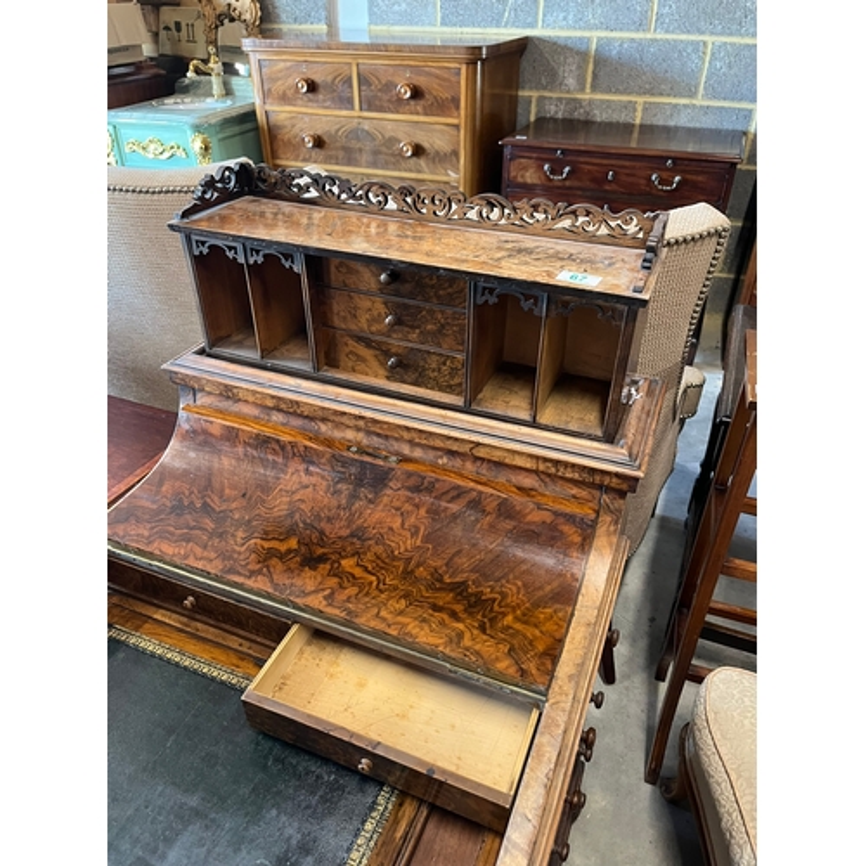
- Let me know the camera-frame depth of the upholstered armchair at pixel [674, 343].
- 1676 millimeters
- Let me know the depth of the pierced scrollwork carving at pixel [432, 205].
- 1372 millimeters
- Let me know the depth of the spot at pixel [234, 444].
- 1455 millimeters
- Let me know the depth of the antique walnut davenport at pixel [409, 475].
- 1366 millimeters
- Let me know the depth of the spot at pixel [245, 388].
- 1419 millimeters
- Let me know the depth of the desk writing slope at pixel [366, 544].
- 1336 millimeters
